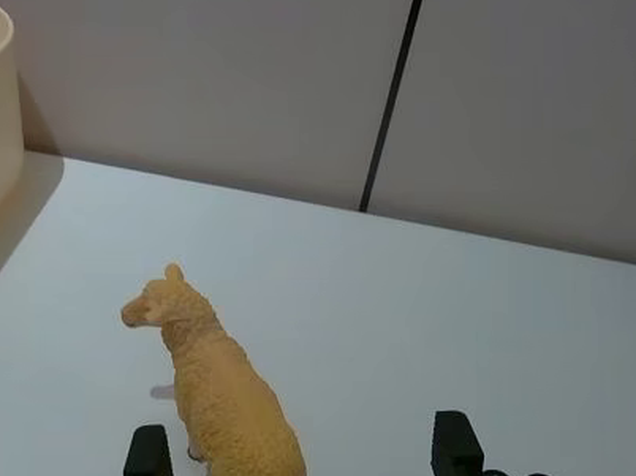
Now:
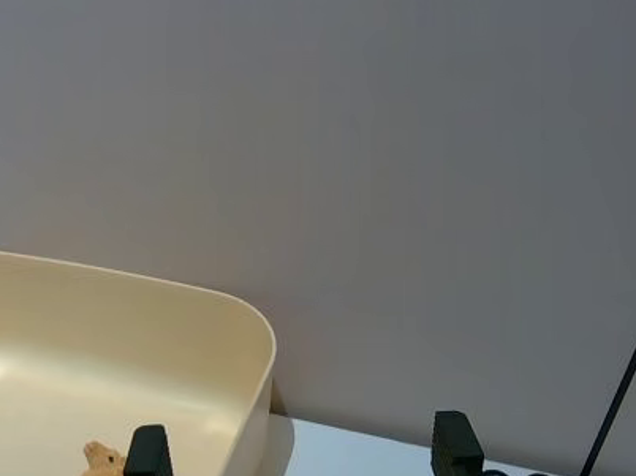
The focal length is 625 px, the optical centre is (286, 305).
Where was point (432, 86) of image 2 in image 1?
out of view
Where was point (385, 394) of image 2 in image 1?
[158, 116]
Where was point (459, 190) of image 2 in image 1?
out of view
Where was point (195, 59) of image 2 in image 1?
out of view
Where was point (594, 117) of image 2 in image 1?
out of view
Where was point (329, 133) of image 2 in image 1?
out of view
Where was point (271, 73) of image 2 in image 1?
out of view
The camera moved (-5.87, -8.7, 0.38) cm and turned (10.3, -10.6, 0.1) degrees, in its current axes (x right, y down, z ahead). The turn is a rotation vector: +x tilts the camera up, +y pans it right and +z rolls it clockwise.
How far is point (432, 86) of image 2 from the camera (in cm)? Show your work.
Match in image 1: out of view, so can't triangulate
Depth ~ 23.4 cm
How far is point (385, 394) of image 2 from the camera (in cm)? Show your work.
Match in image 1: (158, 116)
Lens distortion: small
Corrected for the turn = (158, 116) rotated by (-10.3, 10.6, -0.1) degrees = (278, 236)
Shift in y = 236 - 394 = -158 px
Pixels from centre = 236 - 305 = -69 px
Depth = (focal length * move down - pixels from centre * move ahead) / shift = (625 * (-8.7) - (-69) * 0.38) / (-158) = (-5437.5 - (-26.22)) / (-158) = -5411.28 / (-158) = 34.2 cm
